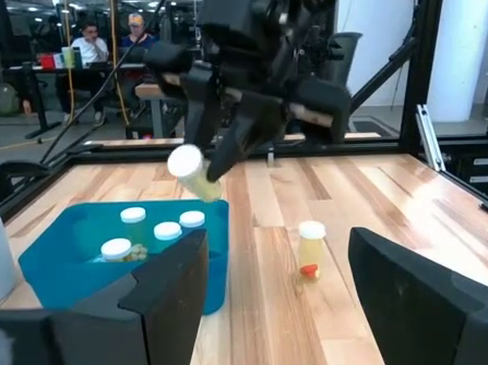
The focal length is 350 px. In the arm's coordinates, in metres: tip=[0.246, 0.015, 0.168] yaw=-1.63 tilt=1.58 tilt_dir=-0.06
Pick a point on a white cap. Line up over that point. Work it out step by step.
White cap: pixel (132, 216)
Spot straight below the gripper: below the image
Offset right in the image ≈ -0.142 m
Offset up in the image ≈ 0.254 m
Image right, in the arm's axes = (cos(yaw), sin(yaw)) = (cos(-1.63), sin(-1.63)) = (-0.059, -0.998)
Image up, in the arm's axes = (-sin(yaw), cos(yaw)) = (0.998, -0.059)
Move = offset right * image right + offset up * image up = -0.142 * (-0.059, -0.998) + 0.254 * (0.998, -0.059) = (0.262, 0.127) m
Target = tip + move = (0.246, 0.015) + (0.262, 0.127) = (0.508, 0.142) m
Distance to move = sqrt(0.262^2 + 0.127^2) = 0.291 m
Already lined up (within 0.02 m)? 0.291 >= 0.02, so no
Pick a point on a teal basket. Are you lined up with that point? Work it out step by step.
Teal basket: pixel (64, 278)
Spot straight below the gripper: below the image
Offset right in the image ≈ -0.175 m
Offset up in the image ≈ 0.162 m
Image right, in the arm's axes = (cos(yaw), sin(yaw)) = (cos(-1.63), sin(-1.63)) = (-0.059, -0.998)
Image up, in the arm's axes = (-sin(yaw), cos(yaw)) = (0.998, -0.059)
Move = offset right * image right + offset up * image up = -0.175 * (-0.059, -0.998) + 0.162 * (0.998, -0.059) = (0.172, 0.165) m
Target = tip + move = (0.246, 0.015) + (0.172, 0.165) = (0.418, 0.180) m
Distance to move = sqrt(0.172^2 + 0.165^2) = 0.238 m
Lined up (within 0.02 m)? 0.238 >= 0.02, so no
